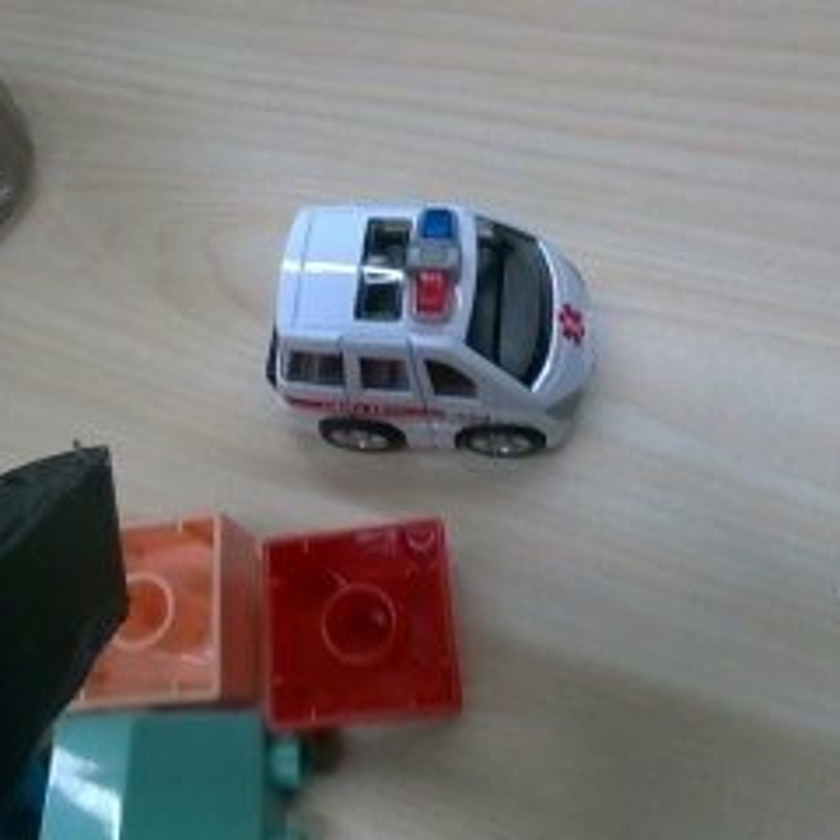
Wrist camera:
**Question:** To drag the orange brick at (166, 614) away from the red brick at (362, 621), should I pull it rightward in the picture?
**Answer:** no

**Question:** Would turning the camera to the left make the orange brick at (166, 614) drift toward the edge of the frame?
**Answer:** no

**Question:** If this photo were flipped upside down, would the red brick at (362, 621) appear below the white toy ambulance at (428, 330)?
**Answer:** no

